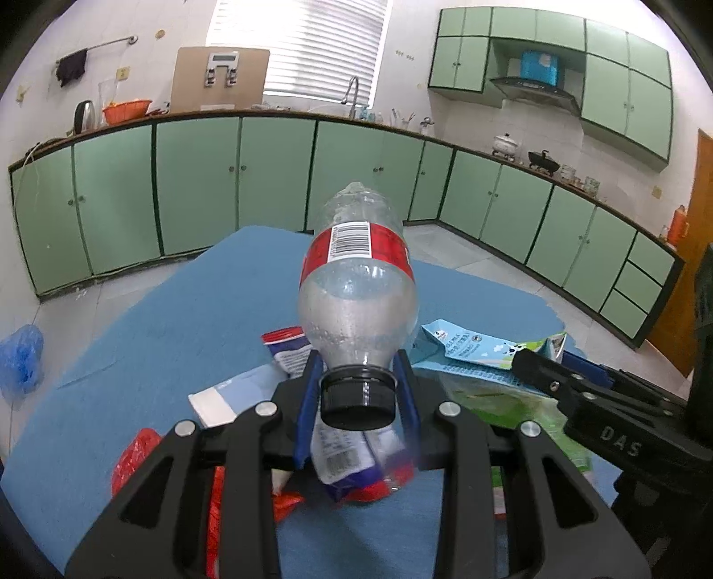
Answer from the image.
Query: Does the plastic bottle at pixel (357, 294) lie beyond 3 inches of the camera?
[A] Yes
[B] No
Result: A
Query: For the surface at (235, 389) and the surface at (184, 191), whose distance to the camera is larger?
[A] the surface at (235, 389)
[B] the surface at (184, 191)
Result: B
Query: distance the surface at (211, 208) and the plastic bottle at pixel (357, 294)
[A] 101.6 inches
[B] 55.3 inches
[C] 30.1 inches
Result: B
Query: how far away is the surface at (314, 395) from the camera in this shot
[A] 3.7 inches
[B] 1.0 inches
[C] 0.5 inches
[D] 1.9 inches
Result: A
